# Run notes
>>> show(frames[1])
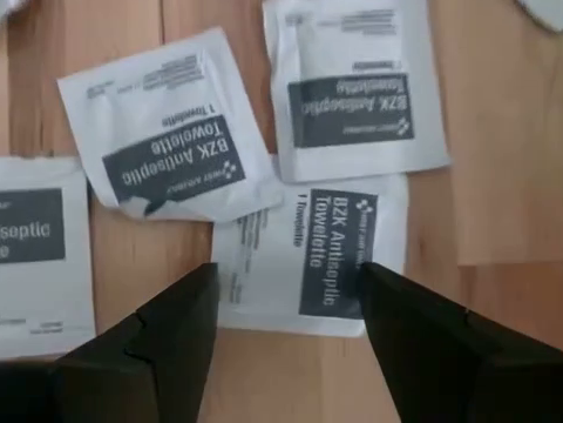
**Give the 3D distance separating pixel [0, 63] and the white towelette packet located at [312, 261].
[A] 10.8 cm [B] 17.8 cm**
[A]

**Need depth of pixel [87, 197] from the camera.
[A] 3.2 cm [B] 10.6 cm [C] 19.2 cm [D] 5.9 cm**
[B]

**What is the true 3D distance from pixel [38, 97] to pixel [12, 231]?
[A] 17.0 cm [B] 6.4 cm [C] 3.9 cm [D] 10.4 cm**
[C]

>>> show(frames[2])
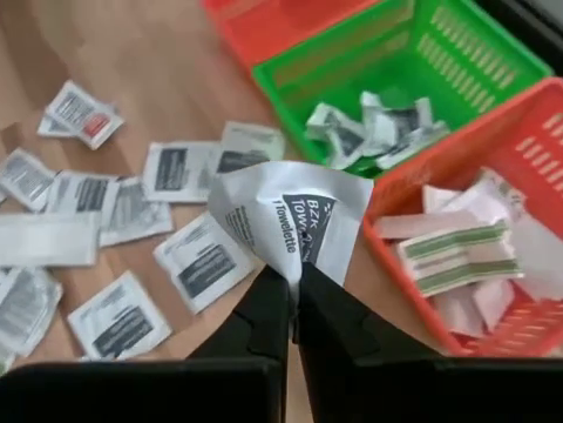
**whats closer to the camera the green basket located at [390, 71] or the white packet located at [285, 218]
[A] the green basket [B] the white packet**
[B]

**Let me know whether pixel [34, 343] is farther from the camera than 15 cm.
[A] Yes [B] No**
[A]

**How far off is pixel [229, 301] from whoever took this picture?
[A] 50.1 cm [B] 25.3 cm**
[B]

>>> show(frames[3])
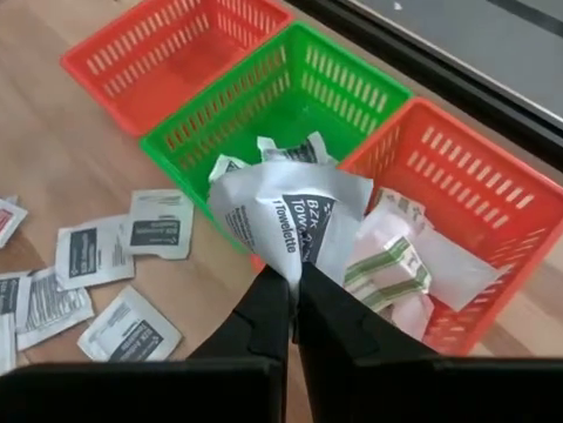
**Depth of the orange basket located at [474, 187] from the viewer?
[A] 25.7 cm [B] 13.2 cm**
[A]

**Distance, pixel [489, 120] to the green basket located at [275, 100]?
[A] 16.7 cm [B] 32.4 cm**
[A]

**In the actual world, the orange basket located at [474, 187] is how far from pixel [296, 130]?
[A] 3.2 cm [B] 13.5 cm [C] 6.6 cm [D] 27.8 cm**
[B]

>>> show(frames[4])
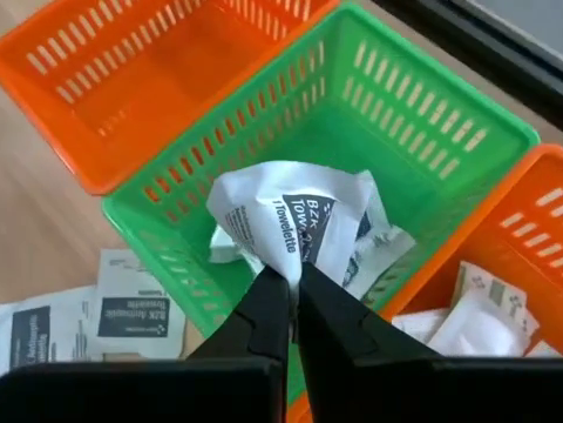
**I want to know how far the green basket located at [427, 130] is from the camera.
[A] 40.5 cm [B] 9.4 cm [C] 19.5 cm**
[C]

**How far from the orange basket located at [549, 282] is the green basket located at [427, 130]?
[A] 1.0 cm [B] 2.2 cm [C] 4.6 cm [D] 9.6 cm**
[D]

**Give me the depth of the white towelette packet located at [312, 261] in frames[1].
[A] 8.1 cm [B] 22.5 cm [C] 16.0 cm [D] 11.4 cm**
[D]

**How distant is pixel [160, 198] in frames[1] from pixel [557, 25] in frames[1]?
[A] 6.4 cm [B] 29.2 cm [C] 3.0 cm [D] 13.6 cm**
[D]

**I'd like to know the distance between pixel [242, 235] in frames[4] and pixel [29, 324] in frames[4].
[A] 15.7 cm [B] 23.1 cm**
[A]

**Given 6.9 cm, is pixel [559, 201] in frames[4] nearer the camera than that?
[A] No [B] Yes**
[A]

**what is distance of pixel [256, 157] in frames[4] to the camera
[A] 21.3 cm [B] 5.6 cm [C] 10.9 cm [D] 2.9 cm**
[A]

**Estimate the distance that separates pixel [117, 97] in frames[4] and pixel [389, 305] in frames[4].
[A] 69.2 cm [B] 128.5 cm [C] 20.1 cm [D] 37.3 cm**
[C]

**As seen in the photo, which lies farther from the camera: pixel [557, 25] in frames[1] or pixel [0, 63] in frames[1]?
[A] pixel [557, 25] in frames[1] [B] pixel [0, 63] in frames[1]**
[A]

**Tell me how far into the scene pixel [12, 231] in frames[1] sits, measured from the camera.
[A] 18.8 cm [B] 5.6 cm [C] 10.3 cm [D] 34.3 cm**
[C]

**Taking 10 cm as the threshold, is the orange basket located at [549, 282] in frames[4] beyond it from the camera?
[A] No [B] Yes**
[B]

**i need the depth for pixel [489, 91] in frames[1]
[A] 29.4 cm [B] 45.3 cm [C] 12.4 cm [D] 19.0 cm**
[C]

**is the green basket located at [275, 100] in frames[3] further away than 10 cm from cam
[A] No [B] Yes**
[B]

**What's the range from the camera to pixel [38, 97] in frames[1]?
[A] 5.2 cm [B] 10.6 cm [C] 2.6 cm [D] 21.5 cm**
[B]

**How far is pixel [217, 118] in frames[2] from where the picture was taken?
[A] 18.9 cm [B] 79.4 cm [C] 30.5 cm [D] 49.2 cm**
[C]

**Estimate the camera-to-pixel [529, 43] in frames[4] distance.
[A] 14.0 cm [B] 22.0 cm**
[B]

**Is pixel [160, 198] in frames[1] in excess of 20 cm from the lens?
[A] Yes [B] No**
[B]

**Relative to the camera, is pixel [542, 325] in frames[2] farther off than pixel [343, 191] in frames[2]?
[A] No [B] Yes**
[B]

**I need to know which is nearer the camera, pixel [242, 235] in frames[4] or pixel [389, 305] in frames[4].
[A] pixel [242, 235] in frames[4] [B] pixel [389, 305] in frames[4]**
[A]

